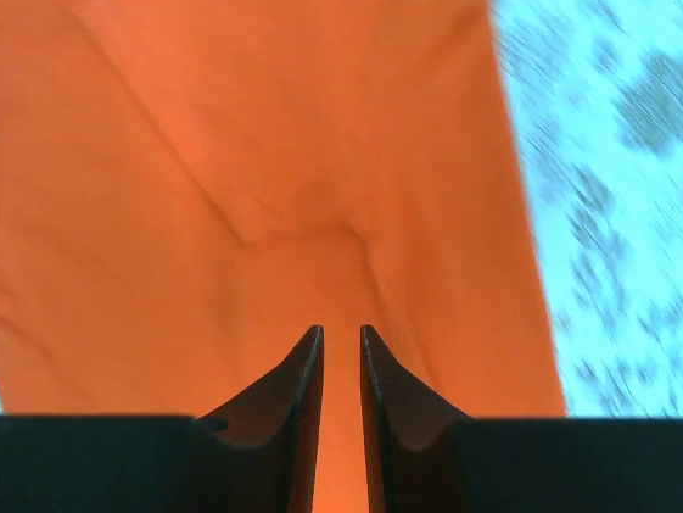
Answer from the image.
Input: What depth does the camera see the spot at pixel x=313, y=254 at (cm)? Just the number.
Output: 28
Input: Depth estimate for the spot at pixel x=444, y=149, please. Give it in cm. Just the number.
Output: 27
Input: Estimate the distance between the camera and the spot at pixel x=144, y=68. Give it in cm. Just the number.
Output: 27
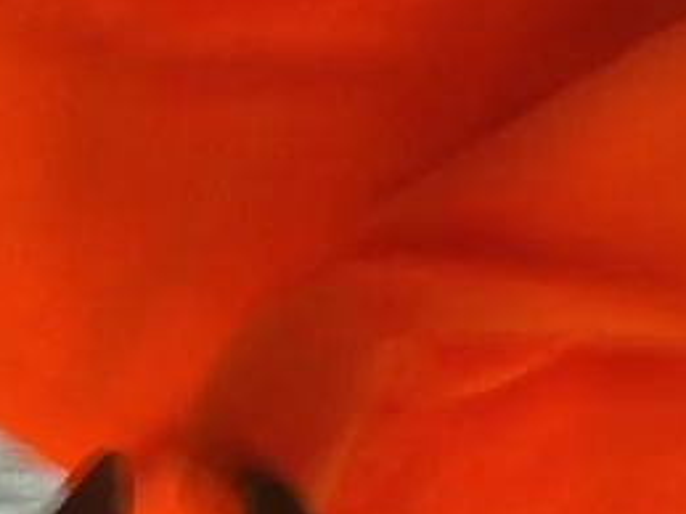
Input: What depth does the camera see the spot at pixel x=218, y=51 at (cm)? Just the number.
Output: 20
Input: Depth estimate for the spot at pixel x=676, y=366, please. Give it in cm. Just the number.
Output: 21
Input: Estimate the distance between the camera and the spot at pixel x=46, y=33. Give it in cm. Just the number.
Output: 20
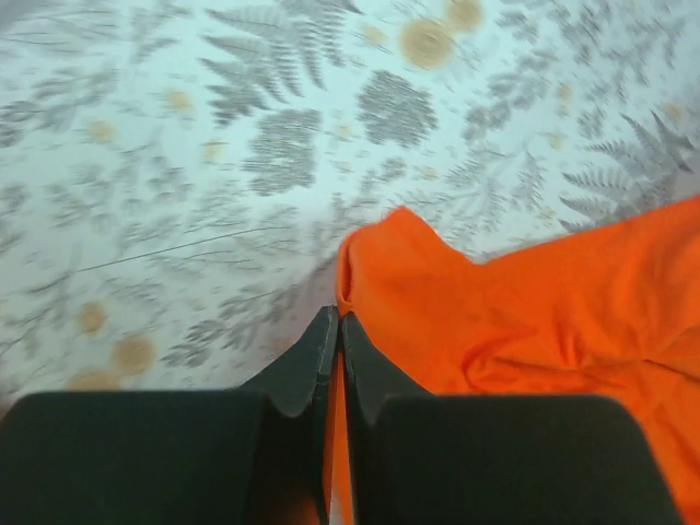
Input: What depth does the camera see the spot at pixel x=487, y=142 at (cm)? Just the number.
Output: 33
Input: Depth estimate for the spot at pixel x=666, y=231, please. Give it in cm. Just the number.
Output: 31
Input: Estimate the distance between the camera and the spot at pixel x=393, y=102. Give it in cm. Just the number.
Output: 33
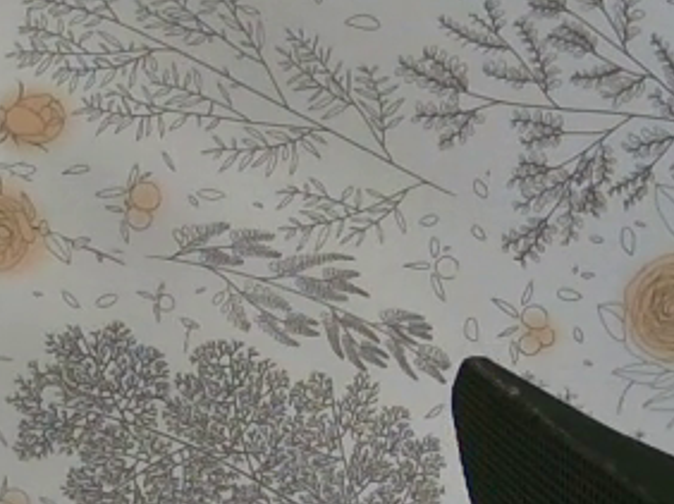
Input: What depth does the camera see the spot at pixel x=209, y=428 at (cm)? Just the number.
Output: 32
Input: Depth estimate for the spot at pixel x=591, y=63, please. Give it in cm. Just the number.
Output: 34
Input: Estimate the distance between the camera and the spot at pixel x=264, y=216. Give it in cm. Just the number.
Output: 32
